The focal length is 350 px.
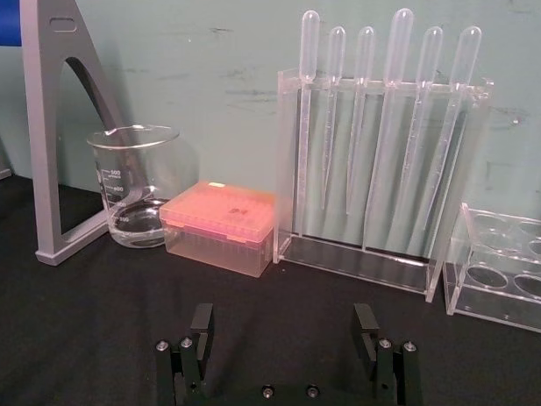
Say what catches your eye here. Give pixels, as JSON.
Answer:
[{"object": "clear rack", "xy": [374, 169]}]

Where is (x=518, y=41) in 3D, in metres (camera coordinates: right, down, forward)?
(0.194, -0.126, 0.270)

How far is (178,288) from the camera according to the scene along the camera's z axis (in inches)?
12.56

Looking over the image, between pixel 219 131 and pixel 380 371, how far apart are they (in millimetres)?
324

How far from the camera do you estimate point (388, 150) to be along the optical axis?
332mm

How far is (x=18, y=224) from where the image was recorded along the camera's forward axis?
1.377ft

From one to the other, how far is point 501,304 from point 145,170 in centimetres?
34.5

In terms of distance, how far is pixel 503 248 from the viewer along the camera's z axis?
0.281 meters

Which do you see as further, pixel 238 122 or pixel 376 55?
pixel 238 122

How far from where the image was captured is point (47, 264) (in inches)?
13.72

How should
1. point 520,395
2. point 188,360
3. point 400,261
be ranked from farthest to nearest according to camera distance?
point 400,261 → point 520,395 → point 188,360

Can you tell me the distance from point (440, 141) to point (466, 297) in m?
0.138

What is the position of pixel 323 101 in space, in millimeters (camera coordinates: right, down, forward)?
(52, -99, 335)

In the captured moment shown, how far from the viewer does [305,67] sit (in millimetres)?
318

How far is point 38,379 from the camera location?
0.765ft

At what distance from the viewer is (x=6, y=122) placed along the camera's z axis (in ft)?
1.718

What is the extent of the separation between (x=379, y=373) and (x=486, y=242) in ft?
0.705

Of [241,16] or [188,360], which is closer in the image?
[188,360]
